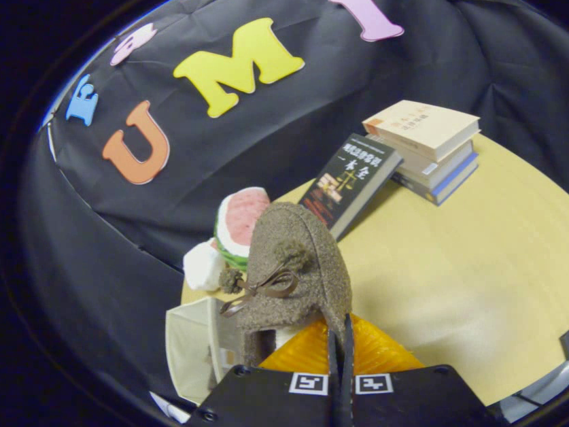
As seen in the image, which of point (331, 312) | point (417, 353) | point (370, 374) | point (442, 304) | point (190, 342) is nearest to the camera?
point (370, 374)

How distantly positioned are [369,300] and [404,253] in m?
0.120

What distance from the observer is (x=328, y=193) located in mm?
489

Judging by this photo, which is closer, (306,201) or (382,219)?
(382,219)

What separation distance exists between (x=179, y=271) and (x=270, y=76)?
1068mm

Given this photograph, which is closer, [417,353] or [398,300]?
[417,353]

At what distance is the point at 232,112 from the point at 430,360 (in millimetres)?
847

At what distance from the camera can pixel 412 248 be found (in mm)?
347

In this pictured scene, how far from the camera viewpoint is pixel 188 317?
40.9 centimetres

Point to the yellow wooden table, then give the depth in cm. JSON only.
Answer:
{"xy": [493, 269], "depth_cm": 21.5}

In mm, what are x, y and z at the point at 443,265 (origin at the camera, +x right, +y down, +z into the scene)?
(258, 102, 285)

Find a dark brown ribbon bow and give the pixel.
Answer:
(268, 287)

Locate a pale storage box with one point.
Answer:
[191,349]

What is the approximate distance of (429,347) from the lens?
20.5 centimetres

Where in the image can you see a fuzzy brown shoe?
(298, 269)

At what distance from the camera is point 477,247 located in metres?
0.260

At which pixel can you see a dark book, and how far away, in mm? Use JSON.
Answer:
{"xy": [349, 182], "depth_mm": 443}

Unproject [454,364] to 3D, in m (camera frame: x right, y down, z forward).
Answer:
(0.208, 0.246, 0.158)

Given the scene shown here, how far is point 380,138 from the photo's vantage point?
48.1cm

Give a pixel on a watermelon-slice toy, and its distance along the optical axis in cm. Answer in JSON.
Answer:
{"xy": [239, 223], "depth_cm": 52.2}

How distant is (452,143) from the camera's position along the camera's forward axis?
29.8 cm

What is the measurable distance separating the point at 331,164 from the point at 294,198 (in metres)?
0.191

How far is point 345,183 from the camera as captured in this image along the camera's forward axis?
0.455m
